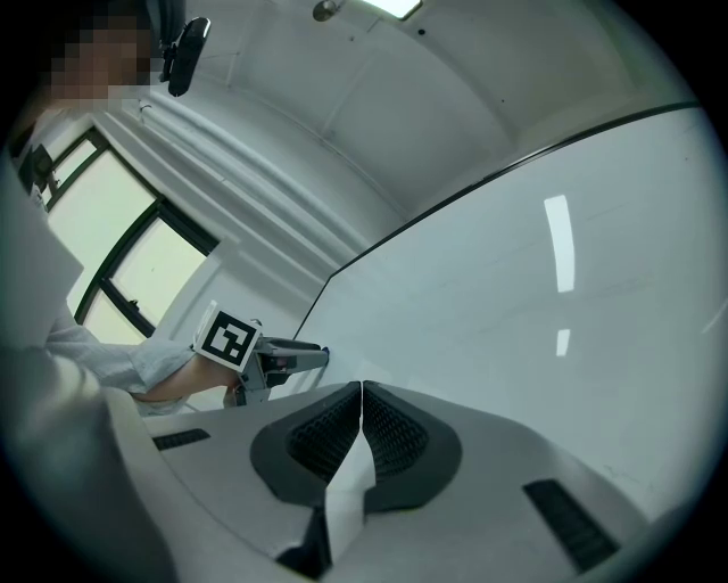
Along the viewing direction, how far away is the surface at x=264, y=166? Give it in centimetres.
68.7 centimetres
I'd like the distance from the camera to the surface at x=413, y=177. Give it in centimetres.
156.0 centimetres
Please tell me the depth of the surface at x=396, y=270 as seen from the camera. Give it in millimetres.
291 millimetres
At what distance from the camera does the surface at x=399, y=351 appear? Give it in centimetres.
17.6 centimetres
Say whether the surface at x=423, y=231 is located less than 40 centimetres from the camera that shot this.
yes
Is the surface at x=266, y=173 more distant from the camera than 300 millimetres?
yes
